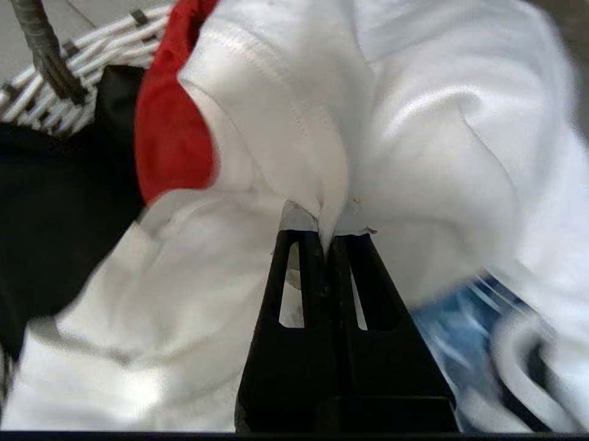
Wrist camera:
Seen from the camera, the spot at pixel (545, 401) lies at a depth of 14.9 cm.
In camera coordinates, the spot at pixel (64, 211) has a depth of 20.1 cm.
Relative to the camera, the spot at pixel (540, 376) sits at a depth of 15.4 cm.
